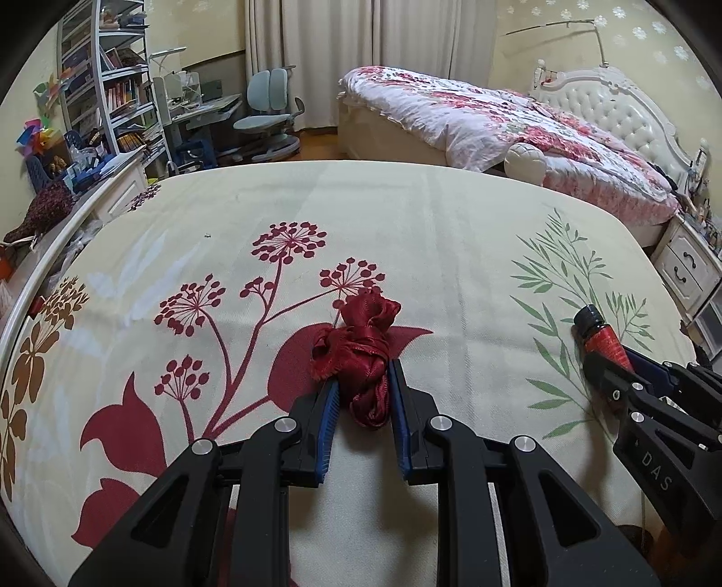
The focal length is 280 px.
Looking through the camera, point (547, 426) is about 11 cm away.
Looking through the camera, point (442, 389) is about 13 cm away.
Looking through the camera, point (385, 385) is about 11 cm away.
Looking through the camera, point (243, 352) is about 14 cm away.
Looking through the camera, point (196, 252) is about 20 cm away.
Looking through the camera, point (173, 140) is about 129 cm away.
